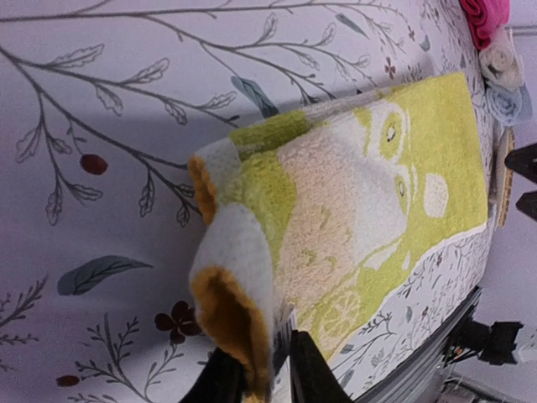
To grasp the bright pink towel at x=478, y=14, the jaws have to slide right.
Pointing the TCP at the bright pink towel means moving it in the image up.
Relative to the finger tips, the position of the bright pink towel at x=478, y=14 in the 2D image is higher.
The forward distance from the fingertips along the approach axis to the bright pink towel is 27.4 cm.
